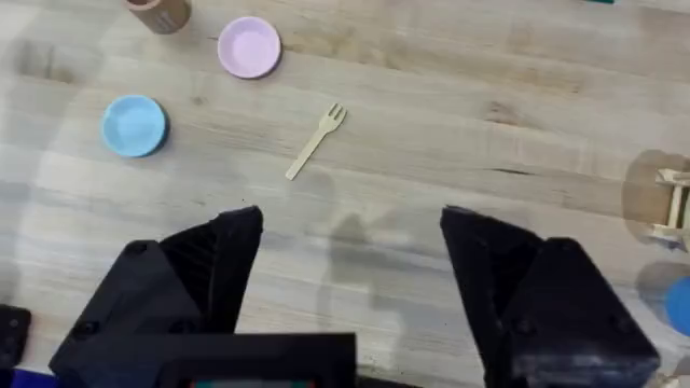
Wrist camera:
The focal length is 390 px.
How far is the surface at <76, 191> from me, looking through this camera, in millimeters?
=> 497
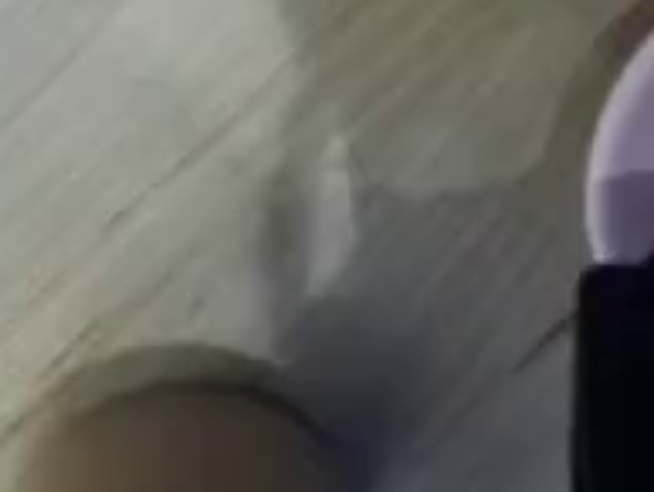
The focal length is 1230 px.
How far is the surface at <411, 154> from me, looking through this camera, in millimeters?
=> 204
